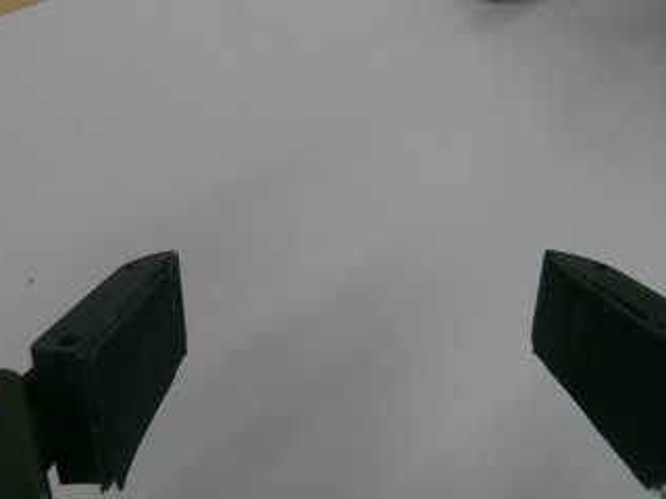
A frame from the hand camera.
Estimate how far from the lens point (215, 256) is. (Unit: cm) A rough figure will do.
about 20 centimetres
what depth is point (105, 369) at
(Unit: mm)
about 64 millimetres
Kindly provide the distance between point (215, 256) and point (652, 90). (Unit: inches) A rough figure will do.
about 10 inches
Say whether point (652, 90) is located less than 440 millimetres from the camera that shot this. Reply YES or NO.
YES
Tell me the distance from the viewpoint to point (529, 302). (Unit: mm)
about 189 millimetres
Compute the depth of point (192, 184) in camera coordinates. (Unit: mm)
about 218 millimetres
